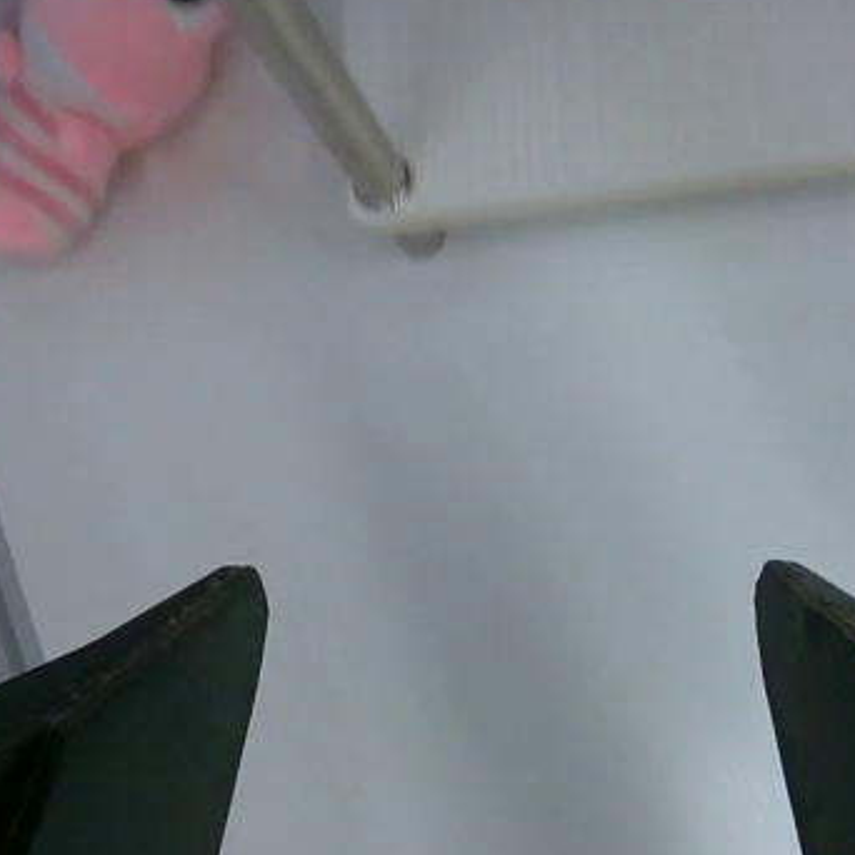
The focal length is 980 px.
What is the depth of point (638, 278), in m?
0.49
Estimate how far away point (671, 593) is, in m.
0.46
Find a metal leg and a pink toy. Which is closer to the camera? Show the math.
Metal leg: at (301, 61), depth ≈ 35.4 cm
Pink toy: at (106, 63), depth ≈ 49.2 cm
Compare the depths: 35.4 < 49.2
Answer: metal leg
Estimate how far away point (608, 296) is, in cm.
49.3
